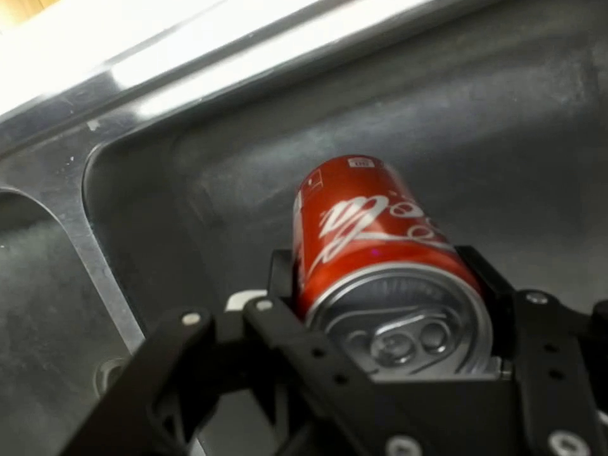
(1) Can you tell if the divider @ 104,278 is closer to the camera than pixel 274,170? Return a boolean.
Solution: True
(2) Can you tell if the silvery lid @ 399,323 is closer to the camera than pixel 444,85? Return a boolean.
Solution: True
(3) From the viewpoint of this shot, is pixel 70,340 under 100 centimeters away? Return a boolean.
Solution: True
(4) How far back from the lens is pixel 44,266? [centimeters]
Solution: 52.4 centimeters
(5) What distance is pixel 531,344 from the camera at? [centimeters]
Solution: 9.7 centimeters
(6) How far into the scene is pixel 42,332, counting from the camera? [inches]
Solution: 22.4 inches
